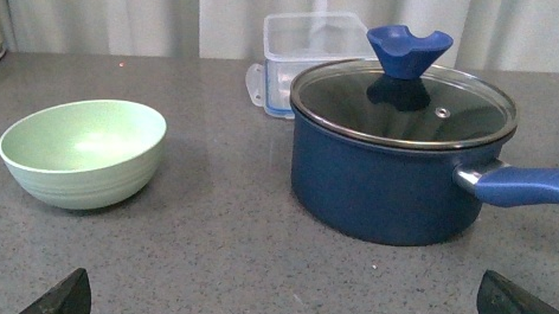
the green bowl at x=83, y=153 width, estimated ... 5 inches.
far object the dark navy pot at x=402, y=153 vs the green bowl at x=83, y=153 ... The green bowl.
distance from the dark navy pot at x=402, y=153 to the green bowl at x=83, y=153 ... 11 inches.
